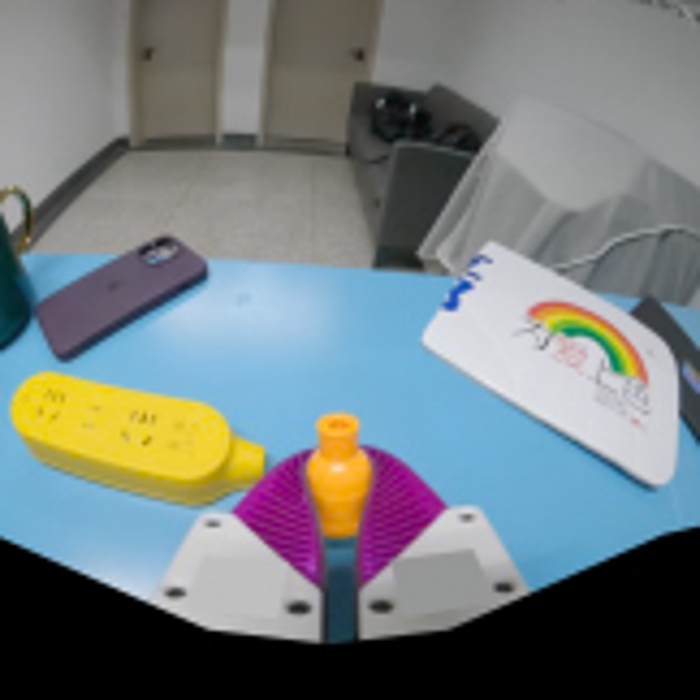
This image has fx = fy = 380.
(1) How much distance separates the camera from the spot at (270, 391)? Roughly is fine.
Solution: 26 centimeters
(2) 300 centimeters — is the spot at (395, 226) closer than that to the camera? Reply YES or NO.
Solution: YES
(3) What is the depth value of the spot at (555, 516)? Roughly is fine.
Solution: 22 centimeters
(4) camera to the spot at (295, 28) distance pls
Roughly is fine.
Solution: 225 centimeters
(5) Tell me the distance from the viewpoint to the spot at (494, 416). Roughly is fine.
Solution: 28 centimeters
